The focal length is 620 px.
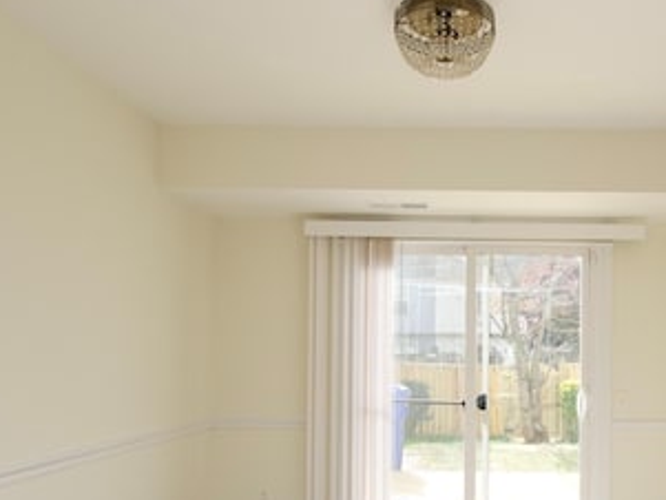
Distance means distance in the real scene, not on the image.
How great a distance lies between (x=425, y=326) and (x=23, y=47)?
2.30 m

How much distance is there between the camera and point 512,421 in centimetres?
353

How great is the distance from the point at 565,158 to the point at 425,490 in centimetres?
212

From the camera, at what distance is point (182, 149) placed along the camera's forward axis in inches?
137

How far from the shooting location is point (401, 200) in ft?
11.0

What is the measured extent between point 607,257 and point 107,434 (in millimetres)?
2776

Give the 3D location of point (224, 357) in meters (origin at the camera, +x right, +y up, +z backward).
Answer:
(-0.63, -0.68, -3.99)

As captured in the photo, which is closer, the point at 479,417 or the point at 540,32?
the point at 540,32

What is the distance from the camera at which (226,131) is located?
3453 millimetres

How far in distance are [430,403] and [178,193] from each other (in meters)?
1.82

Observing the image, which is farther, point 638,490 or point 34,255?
point 638,490

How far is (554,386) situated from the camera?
3505 millimetres

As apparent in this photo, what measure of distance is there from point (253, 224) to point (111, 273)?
46.1 inches

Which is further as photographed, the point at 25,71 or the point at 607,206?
the point at 607,206

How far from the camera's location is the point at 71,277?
275cm

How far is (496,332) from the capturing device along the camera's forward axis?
363 centimetres

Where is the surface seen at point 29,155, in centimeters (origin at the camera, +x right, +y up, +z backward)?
(-103, 31, -257)

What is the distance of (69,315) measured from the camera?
8.92ft

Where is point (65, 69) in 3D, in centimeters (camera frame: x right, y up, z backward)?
(-98, 67, -281)

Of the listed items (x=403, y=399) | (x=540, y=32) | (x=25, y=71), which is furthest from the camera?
(x=403, y=399)

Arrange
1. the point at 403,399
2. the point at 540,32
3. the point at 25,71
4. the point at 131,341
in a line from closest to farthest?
the point at 540,32 < the point at 25,71 < the point at 131,341 < the point at 403,399

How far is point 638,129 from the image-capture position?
2.94 metres

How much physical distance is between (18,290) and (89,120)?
828 mm
